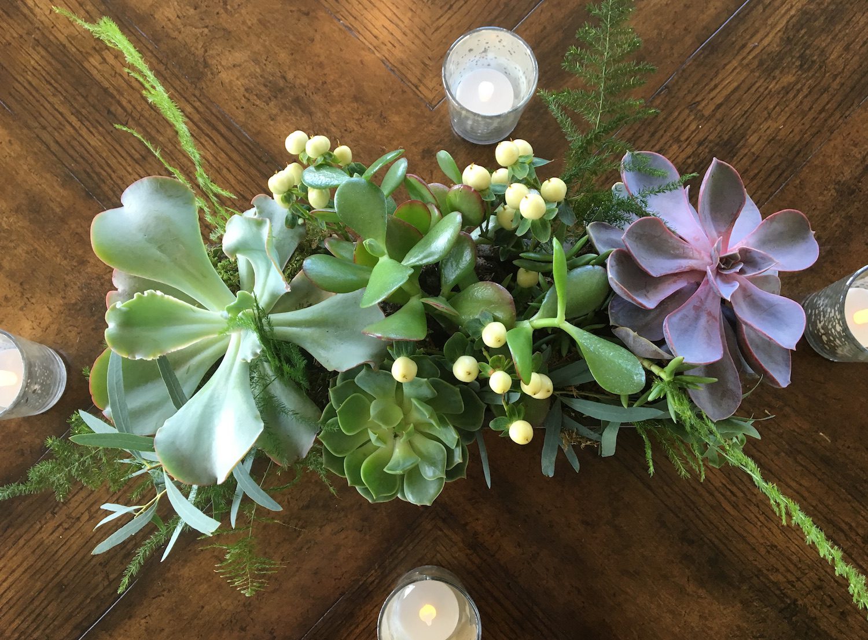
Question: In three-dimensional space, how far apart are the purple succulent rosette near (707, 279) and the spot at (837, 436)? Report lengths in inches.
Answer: 9.1 in

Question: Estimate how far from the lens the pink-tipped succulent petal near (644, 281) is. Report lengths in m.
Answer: 0.402 m

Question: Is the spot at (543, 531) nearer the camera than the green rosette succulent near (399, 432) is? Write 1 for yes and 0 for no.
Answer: 0

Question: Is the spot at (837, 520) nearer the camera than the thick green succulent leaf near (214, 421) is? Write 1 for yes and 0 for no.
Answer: 0

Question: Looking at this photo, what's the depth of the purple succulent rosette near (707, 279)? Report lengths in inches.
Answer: 16.1 in

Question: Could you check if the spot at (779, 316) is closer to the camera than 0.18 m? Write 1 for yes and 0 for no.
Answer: 0

